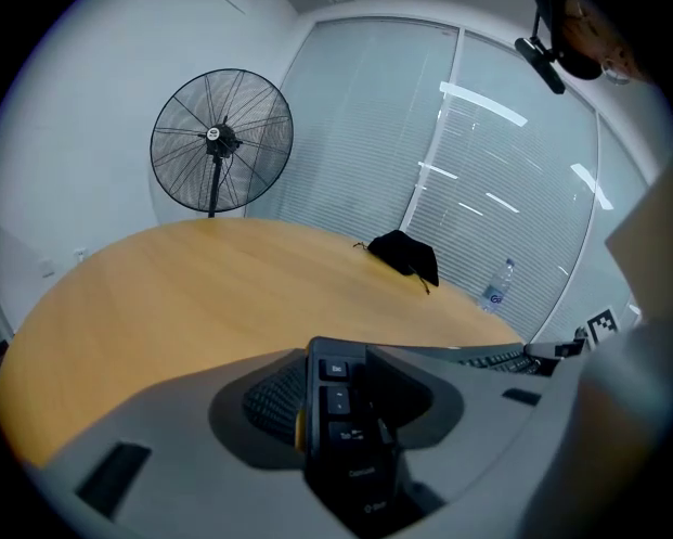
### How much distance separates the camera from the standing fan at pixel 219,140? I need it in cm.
About 54.9 centimeters.

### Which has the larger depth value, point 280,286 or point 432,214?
Point 432,214.

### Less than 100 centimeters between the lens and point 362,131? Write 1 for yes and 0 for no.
1

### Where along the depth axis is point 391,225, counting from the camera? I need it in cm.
About 76.4 centimeters.

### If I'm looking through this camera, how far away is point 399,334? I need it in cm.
About 19.0 centimeters.

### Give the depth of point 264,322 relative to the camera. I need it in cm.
About 14.0 centimeters.

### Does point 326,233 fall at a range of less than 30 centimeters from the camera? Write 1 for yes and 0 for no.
0

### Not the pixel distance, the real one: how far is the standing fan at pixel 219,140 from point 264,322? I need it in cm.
About 91.1 centimeters.

